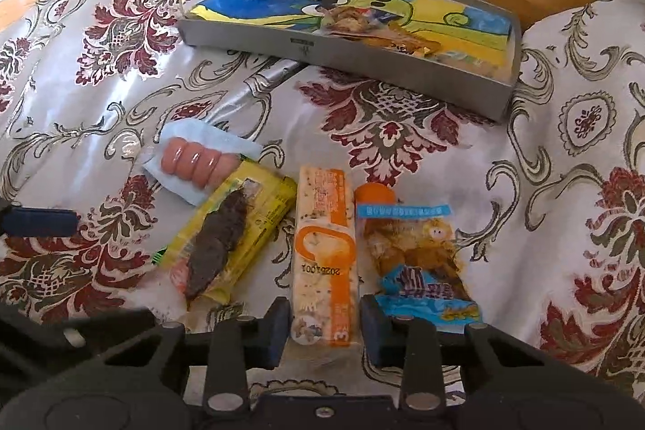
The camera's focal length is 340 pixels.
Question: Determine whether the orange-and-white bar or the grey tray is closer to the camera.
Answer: The orange-and-white bar

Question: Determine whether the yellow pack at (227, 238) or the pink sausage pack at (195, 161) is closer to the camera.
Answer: The yellow pack

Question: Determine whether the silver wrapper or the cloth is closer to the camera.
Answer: The cloth

